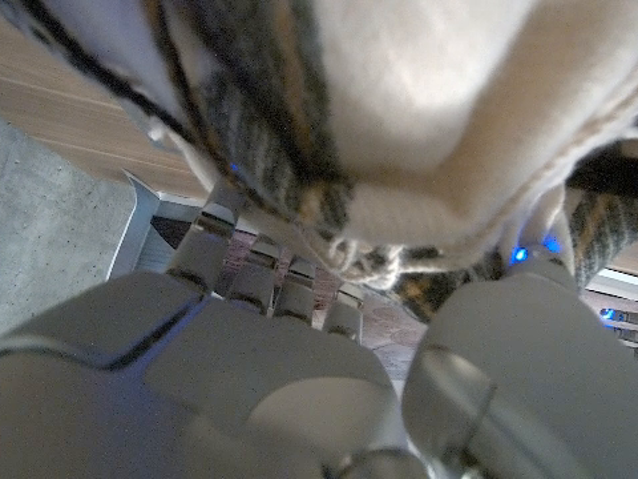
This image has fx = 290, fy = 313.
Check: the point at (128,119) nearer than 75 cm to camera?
Yes
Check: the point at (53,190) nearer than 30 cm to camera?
No
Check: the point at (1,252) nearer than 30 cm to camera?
No
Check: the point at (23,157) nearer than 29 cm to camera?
No
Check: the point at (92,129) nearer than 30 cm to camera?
No
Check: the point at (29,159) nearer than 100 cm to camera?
Yes
